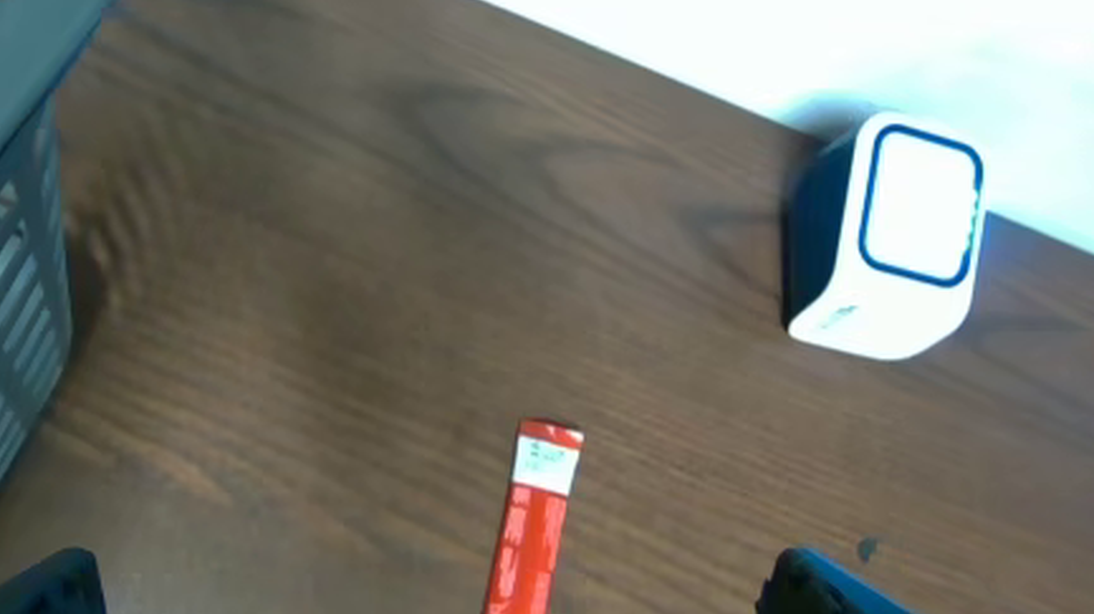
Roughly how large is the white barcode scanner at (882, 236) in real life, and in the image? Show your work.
Actual size ≈ 14.1 cm
Edges: (867, 355), (898, 114)
Apparent size = √((898 − 867)² + (355 − 114)²) = 243 px
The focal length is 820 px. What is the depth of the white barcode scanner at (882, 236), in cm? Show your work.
Distance = focal length × actual size / apparent size = 820 × 14.1 / 243 = 47.6 cm
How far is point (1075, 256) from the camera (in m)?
0.581
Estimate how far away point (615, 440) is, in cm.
44.7
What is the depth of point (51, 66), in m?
0.144
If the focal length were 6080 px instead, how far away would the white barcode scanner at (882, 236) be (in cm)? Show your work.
Distance = focal length × actual size / apparent size = 6080 × 14.1 / 243 = 352.8 cm
